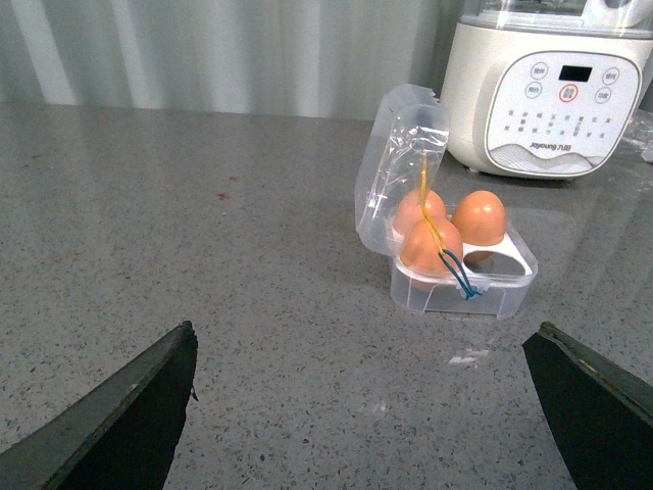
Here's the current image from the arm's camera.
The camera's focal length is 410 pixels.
required lateral move for the box near [460, 293]: right
